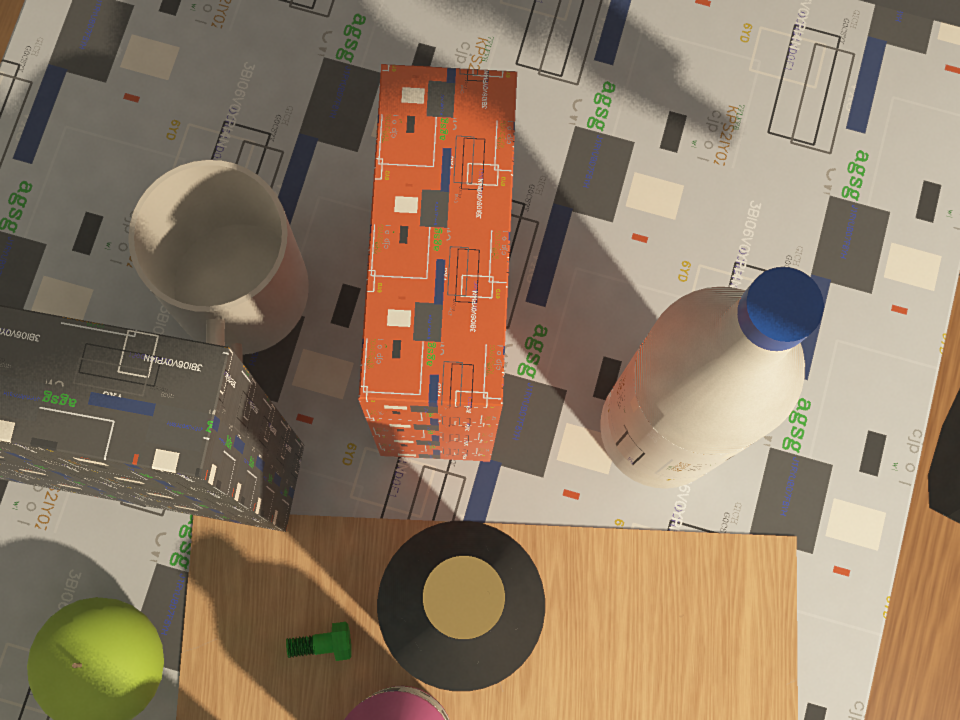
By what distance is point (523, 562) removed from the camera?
58.7 centimetres

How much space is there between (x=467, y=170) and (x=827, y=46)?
0.346 metres

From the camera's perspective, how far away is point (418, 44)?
85.2 centimetres

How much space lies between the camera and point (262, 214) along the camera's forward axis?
0.787 meters

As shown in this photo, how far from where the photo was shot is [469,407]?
61.3 cm

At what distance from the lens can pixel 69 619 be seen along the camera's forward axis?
71.5 centimetres

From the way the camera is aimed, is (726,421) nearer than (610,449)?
Yes

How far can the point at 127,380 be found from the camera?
20.53 inches

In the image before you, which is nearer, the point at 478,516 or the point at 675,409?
the point at 675,409

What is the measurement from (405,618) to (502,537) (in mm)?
60

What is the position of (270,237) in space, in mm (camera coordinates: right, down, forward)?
(-130, -76, 819)

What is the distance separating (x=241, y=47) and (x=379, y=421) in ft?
1.025

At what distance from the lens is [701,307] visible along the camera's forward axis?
23.53 inches

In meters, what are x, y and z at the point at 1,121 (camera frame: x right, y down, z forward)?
(-0.303, -0.151, 0.835)

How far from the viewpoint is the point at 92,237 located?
82.0cm

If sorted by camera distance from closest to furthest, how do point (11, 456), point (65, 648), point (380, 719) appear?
point (11, 456)
point (380, 719)
point (65, 648)

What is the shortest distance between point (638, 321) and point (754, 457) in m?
0.109

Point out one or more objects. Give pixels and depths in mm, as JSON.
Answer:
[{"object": "box", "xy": [438, 261], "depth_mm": 618}, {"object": "bottle", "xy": [711, 378], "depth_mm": 579}]
